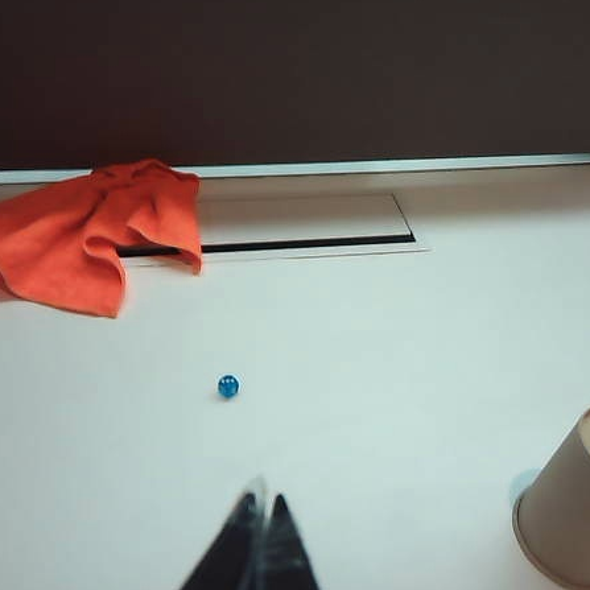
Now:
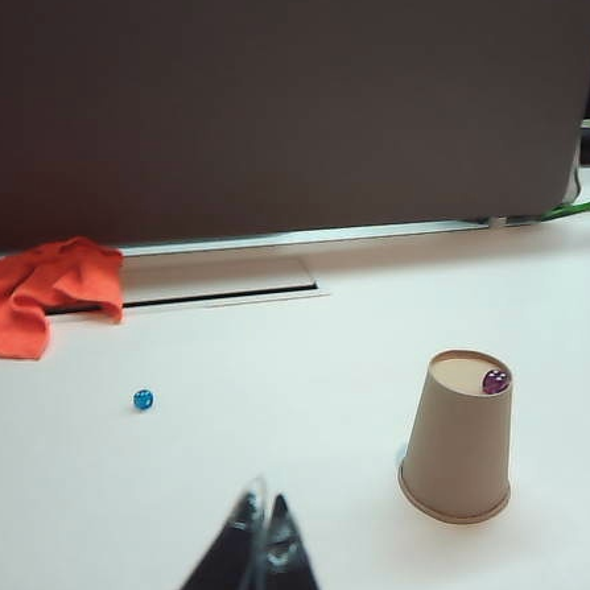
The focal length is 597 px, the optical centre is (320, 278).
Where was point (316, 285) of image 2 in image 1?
[413, 236]
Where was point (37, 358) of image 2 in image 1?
[113, 316]
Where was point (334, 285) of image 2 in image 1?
[434, 236]
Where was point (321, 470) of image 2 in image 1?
[424, 502]
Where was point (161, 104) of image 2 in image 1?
[251, 8]
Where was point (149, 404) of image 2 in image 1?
[235, 393]
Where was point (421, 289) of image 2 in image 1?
[536, 250]
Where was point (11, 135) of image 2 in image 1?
[77, 40]
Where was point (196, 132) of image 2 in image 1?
[288, 43]
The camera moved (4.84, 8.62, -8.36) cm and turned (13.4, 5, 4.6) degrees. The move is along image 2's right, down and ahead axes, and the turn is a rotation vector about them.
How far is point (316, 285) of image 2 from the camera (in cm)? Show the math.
In image 1: (413, 236)
Lens distortion: small
Without the rotation = (413, 236) rotated by (-13.4, -5, -4.6) degrees = (363, 371)
Disparity in y = 371 - 285 = 86 px
Pixels from centre = 371 - 278 = 93 px
Depth = (focal length · move down - pixels from centre · move ahead) / disparity = (597 · 8.62 - 93 · (-8.36)) / 86 = (5146.14 - (-777.48)) / 86 = 5923.62 / 86 = 68.9 cm
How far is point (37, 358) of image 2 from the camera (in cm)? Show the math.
In image 1: (113, 316)
Lens distortion: small
Without the rotation = (113, 316) rotated by (-13.4, -5, -4.6) degrees = (51, 486)
Disparity in y = 486 - 358 = 128 px
Pixels from centre = 486 - 278 = 208 px
Depth = (focal length · move down - pixels from centre · move ahead) / disparity = (597 · 8.62 - 208 · (-8.36)) / 128 = (5146.14 - (-1738.88)) / 128 = 6885.02 / 128 = 53.8 cm
